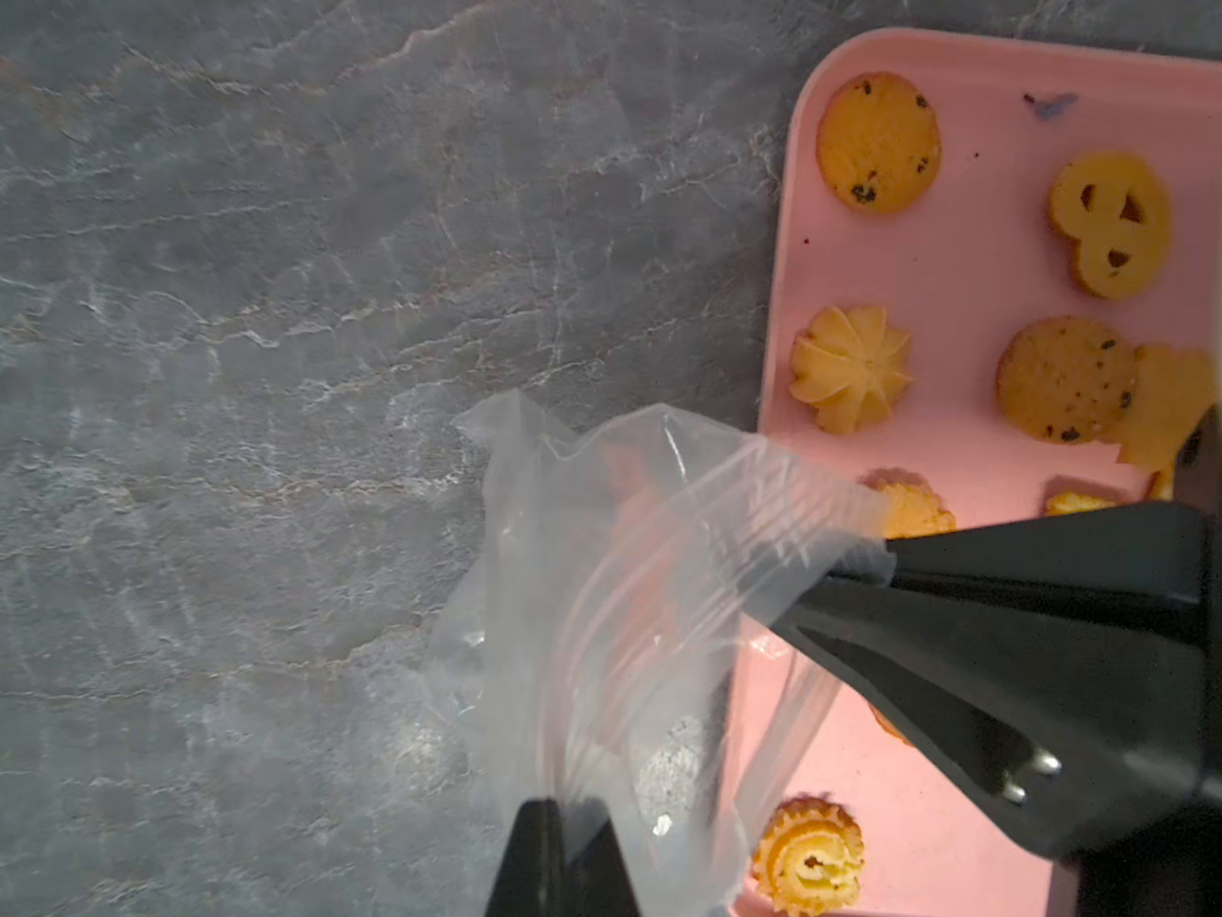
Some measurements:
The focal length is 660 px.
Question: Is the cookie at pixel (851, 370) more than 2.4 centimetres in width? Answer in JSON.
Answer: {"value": true}

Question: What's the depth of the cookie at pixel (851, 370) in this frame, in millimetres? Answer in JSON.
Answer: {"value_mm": 229}

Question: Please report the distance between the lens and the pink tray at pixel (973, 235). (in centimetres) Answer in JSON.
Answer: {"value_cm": 23.5}

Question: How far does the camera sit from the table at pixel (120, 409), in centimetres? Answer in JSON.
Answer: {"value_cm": 24.1}

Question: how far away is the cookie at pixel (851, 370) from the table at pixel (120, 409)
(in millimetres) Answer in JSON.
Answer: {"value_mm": 264}

